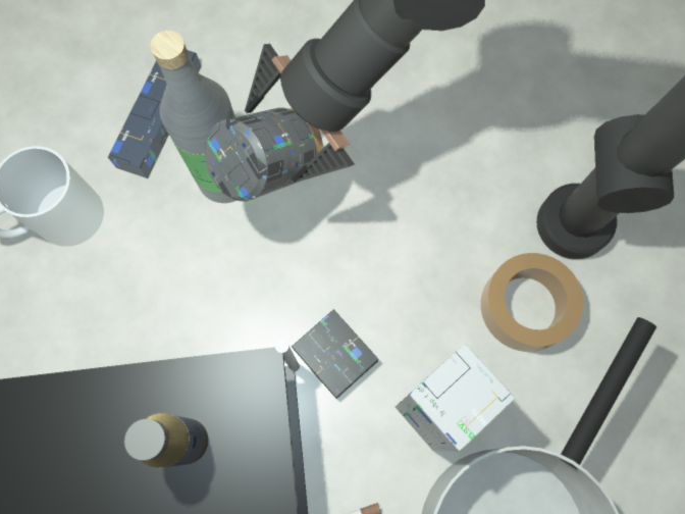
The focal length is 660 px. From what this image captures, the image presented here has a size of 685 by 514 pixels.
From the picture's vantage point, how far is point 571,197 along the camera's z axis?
2.596 ft

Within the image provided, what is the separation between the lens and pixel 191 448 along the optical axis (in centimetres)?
56.2

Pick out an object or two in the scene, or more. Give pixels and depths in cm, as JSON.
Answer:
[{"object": "jar", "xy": [260, 152], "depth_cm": 64.0}, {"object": "mug", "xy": [37, 191], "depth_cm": 85.3}, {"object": "box", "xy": [455, 402], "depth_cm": 61.3}]

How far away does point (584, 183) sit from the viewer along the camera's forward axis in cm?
74.7

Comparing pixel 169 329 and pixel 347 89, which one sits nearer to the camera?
pixel 347 89

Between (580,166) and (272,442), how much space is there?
1.830 ft

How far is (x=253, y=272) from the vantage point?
84.9 cm

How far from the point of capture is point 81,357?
0.819 meters

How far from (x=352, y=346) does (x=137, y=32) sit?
21.74 inches

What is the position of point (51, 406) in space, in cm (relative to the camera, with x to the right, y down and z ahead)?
(-28.1, 14.4, 63.8)

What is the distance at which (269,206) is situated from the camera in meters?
0.875

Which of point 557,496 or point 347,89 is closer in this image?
point 347,89

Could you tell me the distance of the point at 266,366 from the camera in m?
0.648

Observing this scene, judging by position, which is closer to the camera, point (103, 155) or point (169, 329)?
point (169, 329)

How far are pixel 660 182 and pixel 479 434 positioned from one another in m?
0.358

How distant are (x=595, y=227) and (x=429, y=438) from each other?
32.2 centimetres

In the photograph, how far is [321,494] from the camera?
30.44 inches

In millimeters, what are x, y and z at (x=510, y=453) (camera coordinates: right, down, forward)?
(200, 234, 781)
